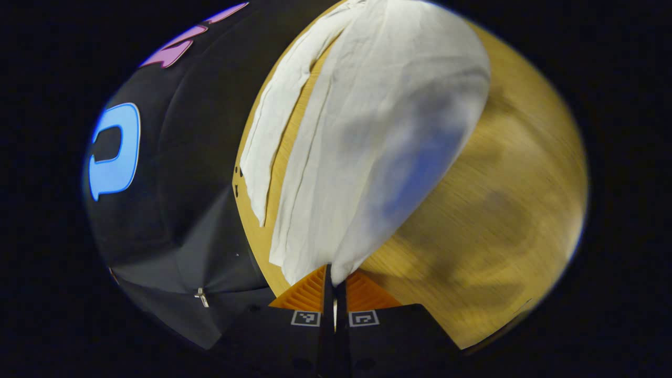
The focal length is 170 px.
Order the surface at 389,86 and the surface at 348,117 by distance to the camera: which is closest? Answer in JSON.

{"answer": "surface at 389,86"}

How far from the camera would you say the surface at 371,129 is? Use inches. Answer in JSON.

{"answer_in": 4.1}

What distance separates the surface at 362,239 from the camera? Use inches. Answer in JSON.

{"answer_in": 4.1}

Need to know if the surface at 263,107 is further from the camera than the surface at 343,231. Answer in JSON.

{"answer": true}

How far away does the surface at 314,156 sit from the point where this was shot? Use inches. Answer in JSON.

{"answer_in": 5.8}

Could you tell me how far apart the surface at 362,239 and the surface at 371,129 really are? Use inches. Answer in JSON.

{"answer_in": 3.3}

